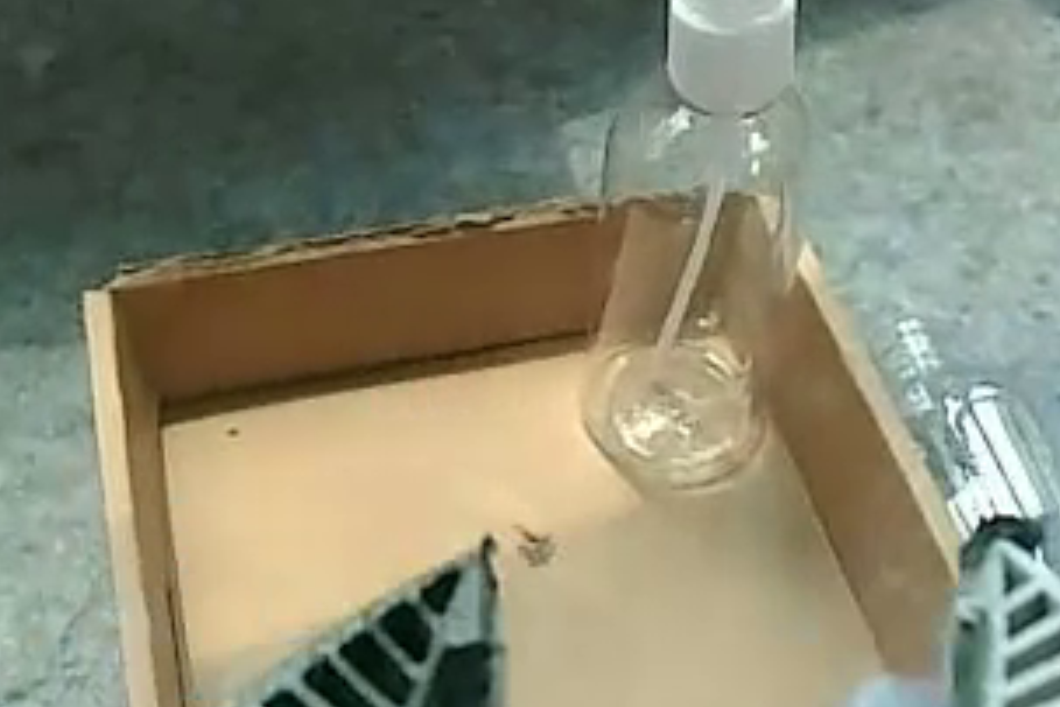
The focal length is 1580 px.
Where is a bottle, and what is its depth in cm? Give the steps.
Location: (704, 152)
Edges: (607, 160), (791, 175)
Apparent size = sqrt((791 - 607)^2 + (175 - 160)^2) = 185 px
Real size ≈ 3.6 cm
Distance from the camera = focal length * real size / apparent size = 1580 * 3.6 / 185 = 30.7 cm
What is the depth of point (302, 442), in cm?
35.3
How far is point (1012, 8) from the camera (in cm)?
47.1
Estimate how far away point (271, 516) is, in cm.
34.0
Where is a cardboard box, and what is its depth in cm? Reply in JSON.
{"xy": [323, 414], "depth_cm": 35.8}
